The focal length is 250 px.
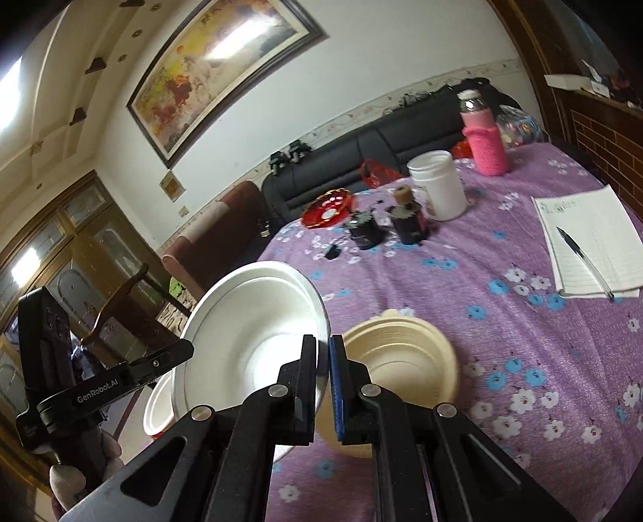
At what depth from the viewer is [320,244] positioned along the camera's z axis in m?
0.59

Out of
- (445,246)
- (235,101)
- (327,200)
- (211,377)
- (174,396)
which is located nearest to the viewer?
(174,396)

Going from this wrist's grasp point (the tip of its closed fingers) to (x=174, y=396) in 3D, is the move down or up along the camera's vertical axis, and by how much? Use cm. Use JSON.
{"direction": "down", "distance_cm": 5.5}

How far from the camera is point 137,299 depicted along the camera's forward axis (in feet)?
8.72

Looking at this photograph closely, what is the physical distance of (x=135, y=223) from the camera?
2.72 meters

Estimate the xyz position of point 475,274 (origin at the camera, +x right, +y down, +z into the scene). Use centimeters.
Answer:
(20.3, -0.4, 27.1)

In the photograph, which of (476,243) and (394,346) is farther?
(476,243)

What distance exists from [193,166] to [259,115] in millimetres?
895

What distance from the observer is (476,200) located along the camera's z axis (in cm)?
37.9

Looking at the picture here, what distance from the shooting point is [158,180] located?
2193mm

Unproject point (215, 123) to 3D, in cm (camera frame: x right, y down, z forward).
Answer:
(-85.3, -128.8, 163.2)

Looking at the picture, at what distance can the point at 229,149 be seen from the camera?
1.79 meters

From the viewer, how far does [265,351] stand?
7.28 inches

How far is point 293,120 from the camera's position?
1518mm

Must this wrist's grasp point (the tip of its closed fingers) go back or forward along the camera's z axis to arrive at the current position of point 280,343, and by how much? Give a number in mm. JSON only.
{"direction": "forward", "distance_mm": 52}

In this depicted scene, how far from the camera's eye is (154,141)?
1.83 meters

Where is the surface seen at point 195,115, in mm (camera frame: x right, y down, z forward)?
(-1050, -1392, 1593)

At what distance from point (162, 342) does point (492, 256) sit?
1043 mm

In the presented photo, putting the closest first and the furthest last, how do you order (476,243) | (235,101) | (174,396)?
(174,396) < (476,243) < (235,101)

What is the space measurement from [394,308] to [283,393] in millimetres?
265

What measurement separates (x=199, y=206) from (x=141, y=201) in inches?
41.99

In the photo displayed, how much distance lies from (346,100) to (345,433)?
5.826 ft

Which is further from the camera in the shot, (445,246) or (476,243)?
(445,246)

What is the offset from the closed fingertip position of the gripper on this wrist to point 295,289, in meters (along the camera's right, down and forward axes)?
(-0.016, -0.029, 0.032)

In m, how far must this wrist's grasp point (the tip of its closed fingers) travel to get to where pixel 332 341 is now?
0.01

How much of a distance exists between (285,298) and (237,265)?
1.49m
